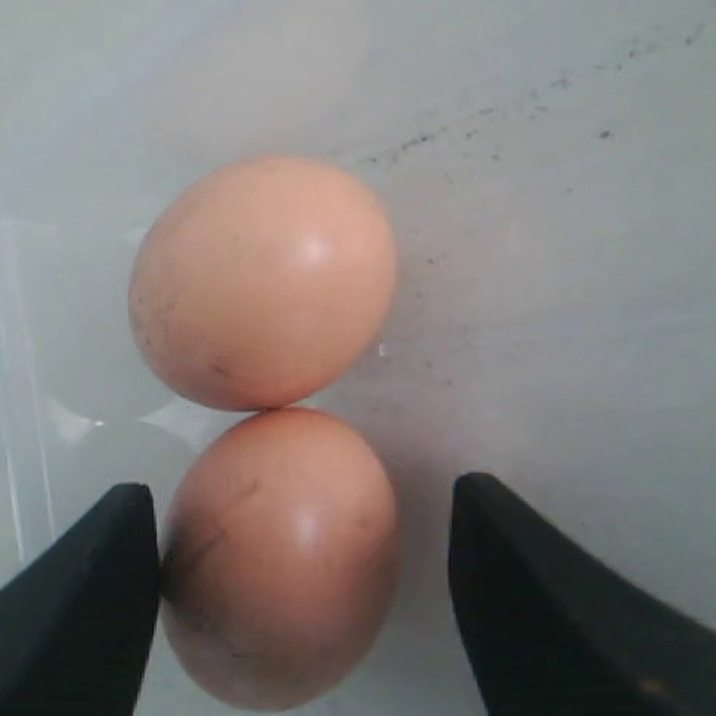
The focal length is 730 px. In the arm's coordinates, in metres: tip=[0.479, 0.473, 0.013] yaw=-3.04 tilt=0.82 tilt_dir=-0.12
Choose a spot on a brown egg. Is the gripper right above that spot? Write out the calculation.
Brown egg: pixel (281, 563)
Spot straight below the gripper: (302, 535)
Offset right in the image ≈ 0.007 m (measured parallel to the ground, though from here the point appears left of the landing spot)
Offset up in the image ≈ 0.002 m
Image right, in the arm's axes = (cos(yaw), sin(yaw)) = (cos(-3.04), sin(-3.04)) = (-0.995, -0.101)
Image up, in the arm's axes = (-sin(yaw), cos(yaw)) = (0.101, -0.995)
Move = offset right · image right + offset up · image up = 0.007 · (-0.995, -0.101) + 0.002 · (0.101, -0.995) = (-0.007, -0.003) m
New position = tip + move = (0.479, 0.473) + (-0.007, -0.003) = (0.472, 0.470) m
Length of the move = √((-0.007)² + (-0.003)²) = 0.008 m
Lined up (within 0.02 m)? 0.008 < 0.02, so yes
